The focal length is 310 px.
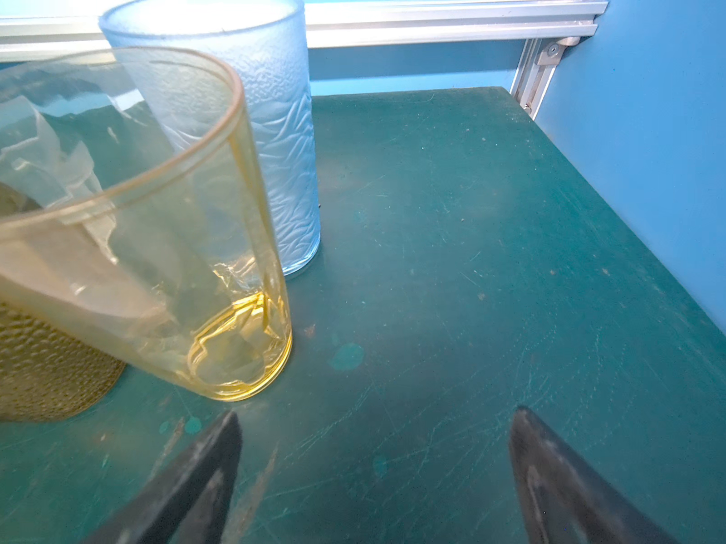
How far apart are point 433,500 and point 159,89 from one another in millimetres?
205

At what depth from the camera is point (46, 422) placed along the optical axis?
0.17 meters

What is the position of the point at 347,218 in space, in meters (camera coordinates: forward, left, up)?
(0.257, 0.012, 0.043)

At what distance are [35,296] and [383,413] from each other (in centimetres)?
14.7

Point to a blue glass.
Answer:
(272, 141)

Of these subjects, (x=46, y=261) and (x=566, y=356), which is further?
(x=566, y=356)

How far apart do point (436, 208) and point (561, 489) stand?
0.713ft

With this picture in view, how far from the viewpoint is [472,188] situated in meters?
0.28

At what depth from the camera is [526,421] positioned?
0.09m

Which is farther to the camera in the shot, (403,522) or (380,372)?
(380,372)

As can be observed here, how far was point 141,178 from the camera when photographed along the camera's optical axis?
69mm

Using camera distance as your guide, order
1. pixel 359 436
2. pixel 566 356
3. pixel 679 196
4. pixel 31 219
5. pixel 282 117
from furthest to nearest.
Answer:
1. pixel 679 196
2. pixel 566 356
3. pixel 359 436
4. pixel 282 117
5. pixel 31 219

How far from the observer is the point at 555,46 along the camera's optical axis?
0.36 meters

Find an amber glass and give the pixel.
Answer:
(196, 263)

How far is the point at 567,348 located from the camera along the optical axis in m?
0.19

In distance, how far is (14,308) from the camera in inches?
4.57

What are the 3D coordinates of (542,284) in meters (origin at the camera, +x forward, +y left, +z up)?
(0.220, -0.131, -0.008)

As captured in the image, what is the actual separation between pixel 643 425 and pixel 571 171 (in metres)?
0.23

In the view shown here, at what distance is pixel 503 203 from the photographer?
27.1cm
